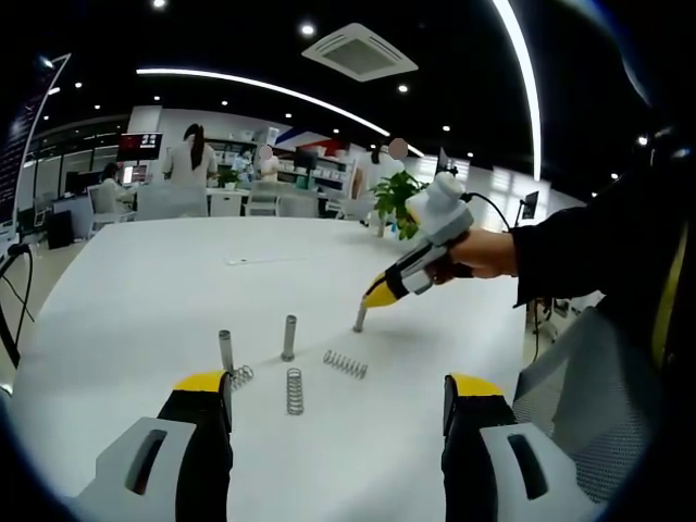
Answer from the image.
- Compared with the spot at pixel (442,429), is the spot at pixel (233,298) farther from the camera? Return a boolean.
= True
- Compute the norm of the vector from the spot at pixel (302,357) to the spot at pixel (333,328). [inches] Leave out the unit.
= 3
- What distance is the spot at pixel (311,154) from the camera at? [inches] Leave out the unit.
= 156
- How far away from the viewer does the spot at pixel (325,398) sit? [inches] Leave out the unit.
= 8
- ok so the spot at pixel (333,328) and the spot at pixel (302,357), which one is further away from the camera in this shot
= spot at pixel (333,328)
